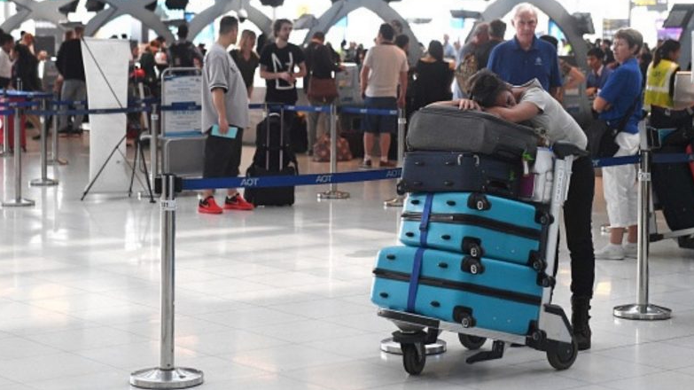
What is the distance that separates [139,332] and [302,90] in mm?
13641

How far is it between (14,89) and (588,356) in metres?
14.6

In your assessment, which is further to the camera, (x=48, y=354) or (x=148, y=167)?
(x=148, y=167)

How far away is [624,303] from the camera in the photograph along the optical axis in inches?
317

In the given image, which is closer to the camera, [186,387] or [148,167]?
[186,387]

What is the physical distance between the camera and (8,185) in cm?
1445

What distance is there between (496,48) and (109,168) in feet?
17.1

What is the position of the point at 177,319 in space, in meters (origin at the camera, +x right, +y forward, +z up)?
(-0.87, 7.40, -0.64)

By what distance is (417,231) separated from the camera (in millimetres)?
6140

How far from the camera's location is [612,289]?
28.0 ft

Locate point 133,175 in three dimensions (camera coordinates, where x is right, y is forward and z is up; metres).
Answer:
(-2.00, 13.44, 0.18)

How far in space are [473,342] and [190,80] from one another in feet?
24.0

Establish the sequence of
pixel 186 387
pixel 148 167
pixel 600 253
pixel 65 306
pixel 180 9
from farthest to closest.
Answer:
pixel 180 9, pixel 148 167, pixel 600 253, pixel 65 306, pixel 186 387

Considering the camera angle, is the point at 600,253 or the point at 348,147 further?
the point at 348,147

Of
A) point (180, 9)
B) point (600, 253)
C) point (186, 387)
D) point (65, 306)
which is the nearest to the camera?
point (186, 387)

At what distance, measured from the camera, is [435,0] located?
29279mm

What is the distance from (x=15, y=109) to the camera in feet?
43.1

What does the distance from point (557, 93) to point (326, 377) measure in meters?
4.28

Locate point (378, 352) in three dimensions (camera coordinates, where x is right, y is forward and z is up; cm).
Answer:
(14, 662, -72)

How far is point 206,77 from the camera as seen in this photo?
11.4 meters

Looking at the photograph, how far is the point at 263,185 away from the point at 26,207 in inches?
240

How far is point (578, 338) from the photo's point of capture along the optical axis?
674cm

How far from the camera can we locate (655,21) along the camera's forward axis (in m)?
24.0
